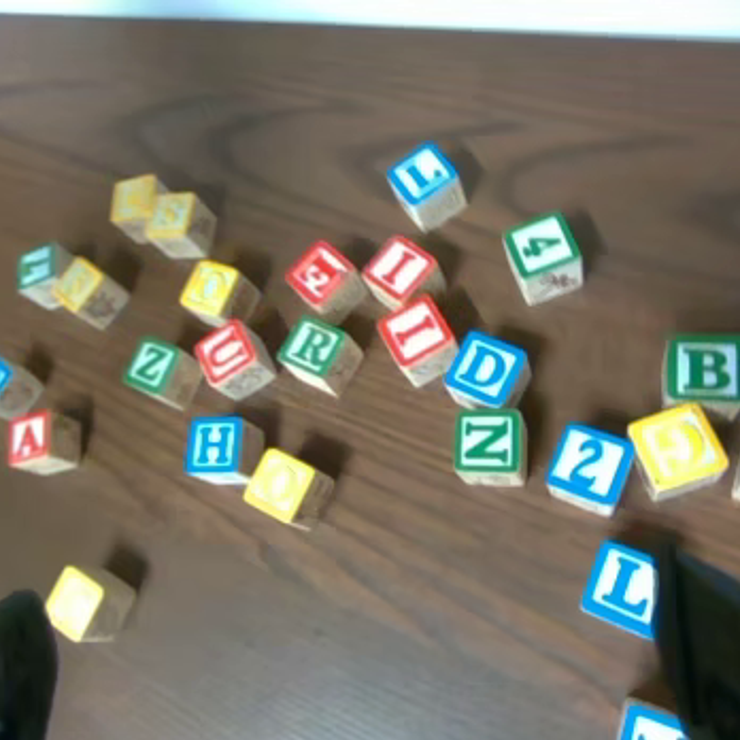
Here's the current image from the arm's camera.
For the cube at (683,460), what's the left/right correction for the gripper? Measure in millimeters. Answer in JSON. Count right as positive.
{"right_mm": 144}
The gripper needs to line up with the yellow block at (281,479); what side-to-side move does that take? Measure in millimeters. Answer in JSON. Positive means right.
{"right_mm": -25}
How much does the wrist need to advance for the fingertips to be even with the yellow block at (281,479)? Measure in millimeters. Answer in JSON.
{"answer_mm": 220}
Tell me the distance from the camera to the cube at (683,460). Measure in millimeters. Answer in JSON.
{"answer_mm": 282}
